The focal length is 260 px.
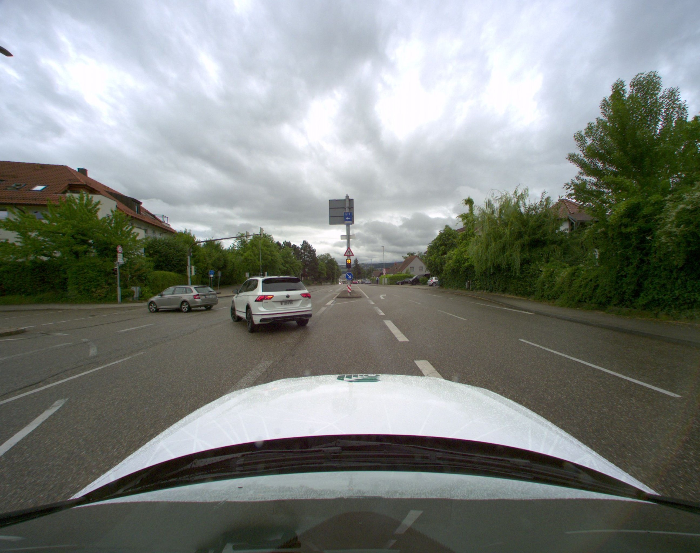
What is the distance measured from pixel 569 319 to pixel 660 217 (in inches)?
150

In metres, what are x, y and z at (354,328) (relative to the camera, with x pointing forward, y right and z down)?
(7.66, 0.00, 1.55)

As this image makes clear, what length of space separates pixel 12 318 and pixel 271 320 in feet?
54.8

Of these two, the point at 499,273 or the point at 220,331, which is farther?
the point at 499,273

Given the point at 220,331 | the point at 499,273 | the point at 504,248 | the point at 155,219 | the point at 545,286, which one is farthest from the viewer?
the point at 155,219

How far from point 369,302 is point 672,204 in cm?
1215

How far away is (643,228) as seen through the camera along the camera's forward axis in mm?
8255

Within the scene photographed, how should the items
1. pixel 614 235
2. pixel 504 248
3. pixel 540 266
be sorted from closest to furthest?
pixel 614 235, pixel 540 266, pixel 504 248

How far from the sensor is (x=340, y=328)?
7.70 metres

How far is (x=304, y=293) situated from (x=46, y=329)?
10.6 m

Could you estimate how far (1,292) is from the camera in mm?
19048

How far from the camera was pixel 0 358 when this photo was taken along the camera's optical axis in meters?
5.94

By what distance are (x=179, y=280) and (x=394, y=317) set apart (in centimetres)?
3194

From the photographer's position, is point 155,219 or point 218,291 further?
point 155,219

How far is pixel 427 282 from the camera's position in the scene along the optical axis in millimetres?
45867

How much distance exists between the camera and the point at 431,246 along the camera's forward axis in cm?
3379

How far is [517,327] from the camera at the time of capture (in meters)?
7.59

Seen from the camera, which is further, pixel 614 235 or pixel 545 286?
pixel 545 286

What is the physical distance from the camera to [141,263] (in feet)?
76.0

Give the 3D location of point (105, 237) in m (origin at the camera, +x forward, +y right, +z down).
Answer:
(21.15, -20.15, -2.99)

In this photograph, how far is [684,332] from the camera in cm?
639

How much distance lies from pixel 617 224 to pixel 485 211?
11.0m

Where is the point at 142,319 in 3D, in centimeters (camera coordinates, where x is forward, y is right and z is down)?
(1178, -954, 199)
